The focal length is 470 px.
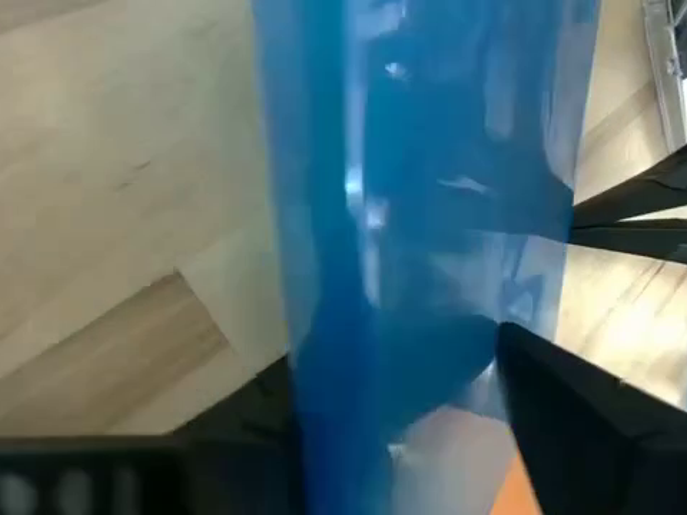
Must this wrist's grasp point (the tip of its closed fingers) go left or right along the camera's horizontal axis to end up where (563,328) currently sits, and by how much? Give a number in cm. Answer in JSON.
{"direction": "right", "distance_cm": 8.3}

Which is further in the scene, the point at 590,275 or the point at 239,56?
the point at 590,275

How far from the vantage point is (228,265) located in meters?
0.099

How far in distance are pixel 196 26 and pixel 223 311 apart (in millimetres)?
55

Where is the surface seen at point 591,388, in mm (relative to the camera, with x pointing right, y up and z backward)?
(39, -21, -69)

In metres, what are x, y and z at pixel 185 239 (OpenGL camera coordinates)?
(-0.030, 0.003, -0.092)

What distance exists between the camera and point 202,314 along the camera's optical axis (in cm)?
9.9

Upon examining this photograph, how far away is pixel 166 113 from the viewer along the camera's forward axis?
0.273 ft

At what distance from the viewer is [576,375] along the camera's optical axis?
74 millimetres

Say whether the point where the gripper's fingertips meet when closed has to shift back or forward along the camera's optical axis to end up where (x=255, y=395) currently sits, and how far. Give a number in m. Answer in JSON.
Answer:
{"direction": "back", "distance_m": 0.039}

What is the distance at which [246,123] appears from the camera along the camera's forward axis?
9.2 centimetres

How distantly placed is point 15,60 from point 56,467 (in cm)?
6.0

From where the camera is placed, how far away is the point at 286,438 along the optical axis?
60 mm

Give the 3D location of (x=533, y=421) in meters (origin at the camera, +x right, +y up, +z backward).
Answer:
(0.035, -0.031, -0.083)

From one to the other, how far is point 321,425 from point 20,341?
0.052 metres

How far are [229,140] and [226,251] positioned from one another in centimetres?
2.2

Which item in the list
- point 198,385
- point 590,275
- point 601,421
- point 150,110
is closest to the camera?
point 601,421

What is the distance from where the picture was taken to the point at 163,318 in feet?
0.308

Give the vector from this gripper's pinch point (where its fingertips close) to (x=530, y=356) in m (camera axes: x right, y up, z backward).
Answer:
(0.015, 0.002, 0.024)

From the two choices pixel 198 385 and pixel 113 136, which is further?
pixel 198 385

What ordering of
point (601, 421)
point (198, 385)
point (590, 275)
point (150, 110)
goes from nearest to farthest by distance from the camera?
point (601, 421) < point (150, 110) < point (198, 385) < point (590, 275)

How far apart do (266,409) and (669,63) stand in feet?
0.722

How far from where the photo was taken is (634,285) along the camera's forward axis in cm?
25.1

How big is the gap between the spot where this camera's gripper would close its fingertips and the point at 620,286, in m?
0.183

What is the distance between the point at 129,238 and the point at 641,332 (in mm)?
310

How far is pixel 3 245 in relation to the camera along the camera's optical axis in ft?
0.247

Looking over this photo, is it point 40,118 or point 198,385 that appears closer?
point 40,118
